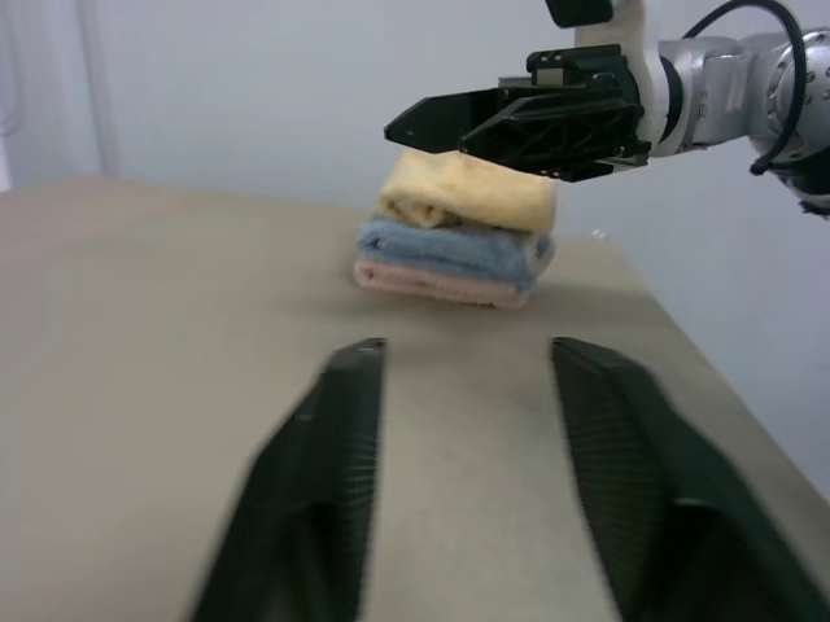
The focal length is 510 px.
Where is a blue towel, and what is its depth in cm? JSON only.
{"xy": [514, 258], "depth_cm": 38.4}
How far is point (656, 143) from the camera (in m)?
0.267
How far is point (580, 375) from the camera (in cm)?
8.8
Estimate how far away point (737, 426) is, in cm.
30.1
